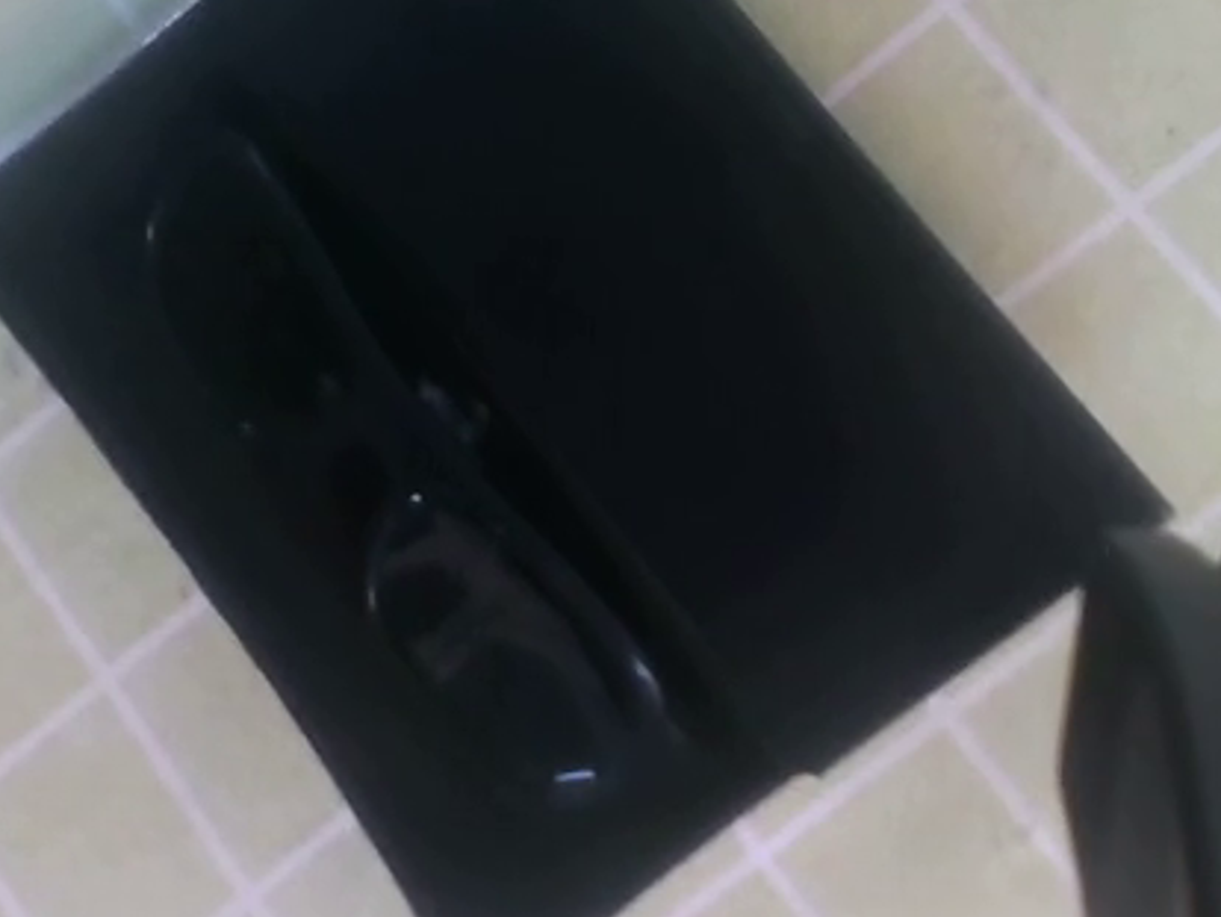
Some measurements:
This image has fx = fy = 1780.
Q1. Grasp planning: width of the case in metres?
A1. 0.167

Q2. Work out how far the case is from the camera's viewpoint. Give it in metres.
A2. 0.280

